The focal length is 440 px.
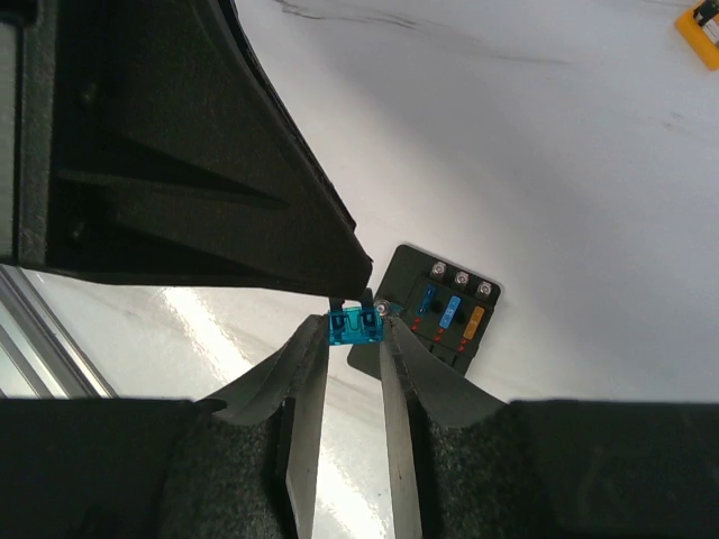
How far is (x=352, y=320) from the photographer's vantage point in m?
0.15

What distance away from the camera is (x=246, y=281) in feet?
0.39

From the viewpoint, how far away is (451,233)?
28.4 centimetres

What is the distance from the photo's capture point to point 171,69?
94mm

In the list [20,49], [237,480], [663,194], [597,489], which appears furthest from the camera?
[663,194]

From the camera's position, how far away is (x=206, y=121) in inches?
3.96

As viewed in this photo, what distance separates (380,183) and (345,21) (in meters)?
0.12

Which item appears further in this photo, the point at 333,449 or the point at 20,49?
the point at 333,449

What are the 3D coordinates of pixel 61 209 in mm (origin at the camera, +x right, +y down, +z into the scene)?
(-64, -13, 93)

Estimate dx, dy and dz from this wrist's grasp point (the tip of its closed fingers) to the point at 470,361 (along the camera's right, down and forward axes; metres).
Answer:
(0.069, 0.034, 0.111)

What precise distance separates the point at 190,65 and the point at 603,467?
0.336 ft

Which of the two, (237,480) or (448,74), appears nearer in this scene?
(237,480)

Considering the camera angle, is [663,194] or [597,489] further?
[663,194]

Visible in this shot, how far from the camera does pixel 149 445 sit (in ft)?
0.10

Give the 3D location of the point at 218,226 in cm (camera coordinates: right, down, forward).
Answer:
(-3.7, -1.2, 11.3)

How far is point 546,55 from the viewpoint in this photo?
28.0 centimetres

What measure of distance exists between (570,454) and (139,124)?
0.10m

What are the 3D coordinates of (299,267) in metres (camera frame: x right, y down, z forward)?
(-0.018, -0.001, 0.123)

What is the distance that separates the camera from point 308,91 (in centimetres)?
30.2

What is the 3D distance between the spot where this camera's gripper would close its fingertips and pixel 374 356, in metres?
0.14

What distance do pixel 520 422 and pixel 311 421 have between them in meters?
0.07

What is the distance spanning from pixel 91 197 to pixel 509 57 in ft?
0.89

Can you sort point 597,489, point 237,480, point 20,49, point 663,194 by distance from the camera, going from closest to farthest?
point 597,489 → point 237,480 → point 20,49 → point 663,194

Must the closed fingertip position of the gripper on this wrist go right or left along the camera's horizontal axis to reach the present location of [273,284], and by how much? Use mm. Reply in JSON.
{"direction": "left", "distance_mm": 19}

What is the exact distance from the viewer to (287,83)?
0.30 m

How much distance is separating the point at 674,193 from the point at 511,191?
0.316ft

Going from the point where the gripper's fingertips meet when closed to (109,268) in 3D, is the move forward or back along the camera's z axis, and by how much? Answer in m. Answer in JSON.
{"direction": "back", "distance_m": 0.049}
